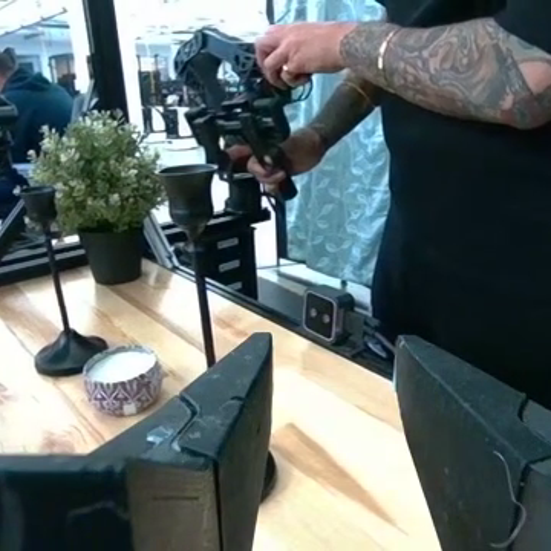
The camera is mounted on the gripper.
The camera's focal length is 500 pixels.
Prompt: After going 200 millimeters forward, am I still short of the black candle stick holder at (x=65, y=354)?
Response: Yes

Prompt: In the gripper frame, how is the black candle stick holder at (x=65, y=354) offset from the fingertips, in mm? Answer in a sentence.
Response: Go 233 millimeters left, 178 millimeters down and 332 millimeters forward.

